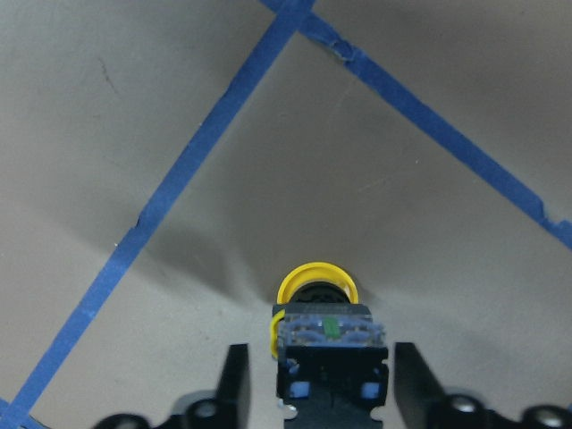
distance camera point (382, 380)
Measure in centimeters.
13.0 centimeters
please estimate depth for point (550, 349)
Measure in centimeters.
21.2 centimeters
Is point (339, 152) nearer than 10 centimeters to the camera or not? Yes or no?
No
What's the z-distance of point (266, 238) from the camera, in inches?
7.8 inches
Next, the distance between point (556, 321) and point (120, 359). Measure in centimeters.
22.0 centimeters
